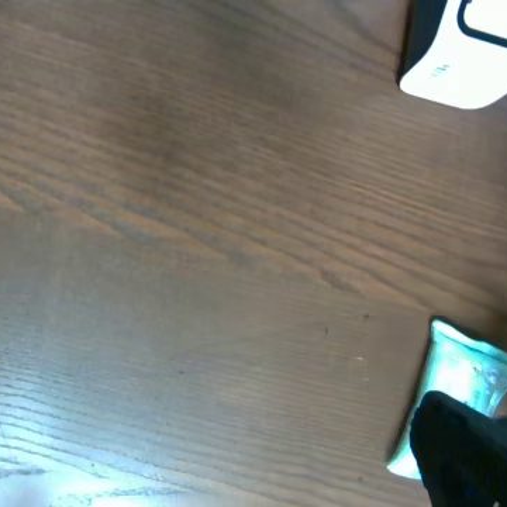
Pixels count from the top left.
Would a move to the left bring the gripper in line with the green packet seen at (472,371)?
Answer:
no
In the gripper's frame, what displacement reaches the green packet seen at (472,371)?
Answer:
0.247 m to the right / 0.195 m down / 0.242 m forward
